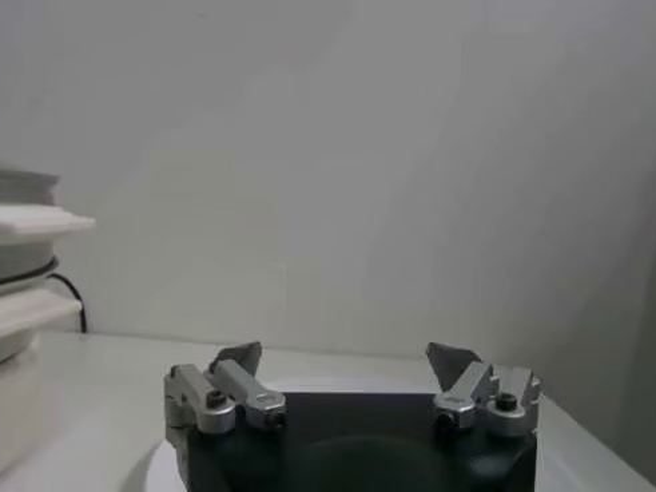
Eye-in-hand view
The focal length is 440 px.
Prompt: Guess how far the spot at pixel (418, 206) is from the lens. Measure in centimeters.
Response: Approx. 63.2 cm.

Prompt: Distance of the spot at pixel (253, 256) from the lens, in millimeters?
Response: Approx. 632 mm.

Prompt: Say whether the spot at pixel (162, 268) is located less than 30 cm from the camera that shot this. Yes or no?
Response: No.

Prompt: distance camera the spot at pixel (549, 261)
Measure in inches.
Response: Approx. 25.4 in.

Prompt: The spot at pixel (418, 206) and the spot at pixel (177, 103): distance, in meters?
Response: Approx. 0.371 m.

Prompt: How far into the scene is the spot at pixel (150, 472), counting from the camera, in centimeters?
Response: Approx. 31.5 cm.

